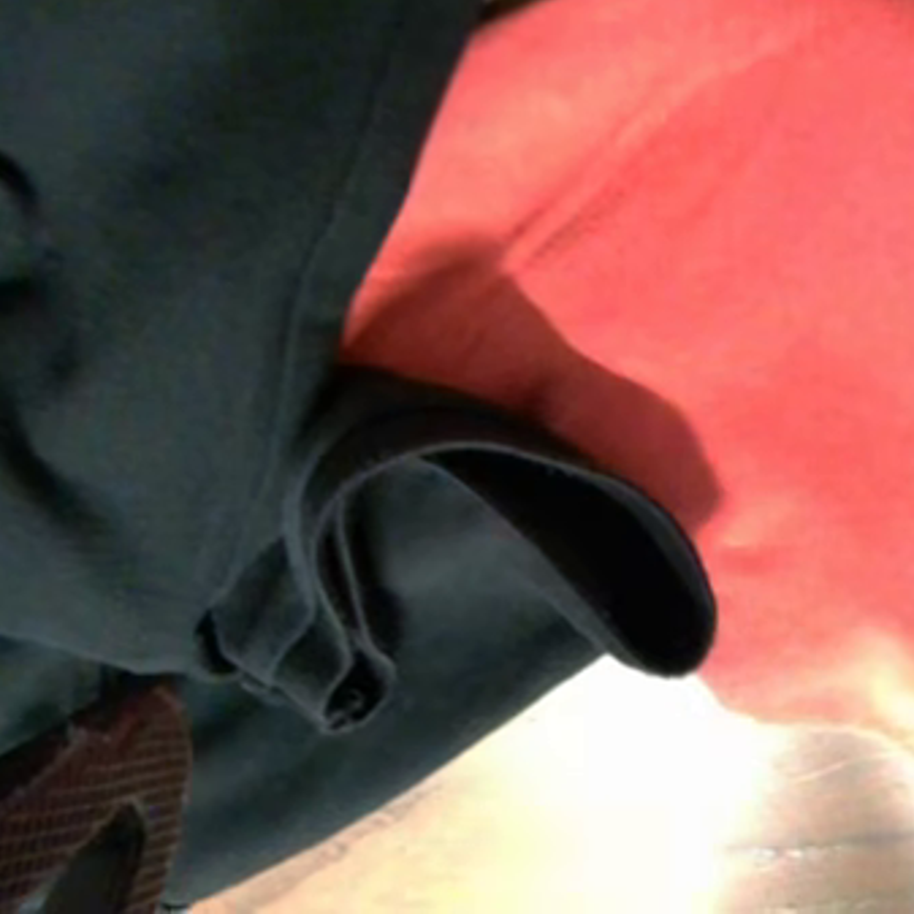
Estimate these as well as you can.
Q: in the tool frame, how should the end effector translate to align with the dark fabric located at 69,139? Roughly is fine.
Left 4 inches, up 2 inches
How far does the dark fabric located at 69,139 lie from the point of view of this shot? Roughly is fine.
~6 inches
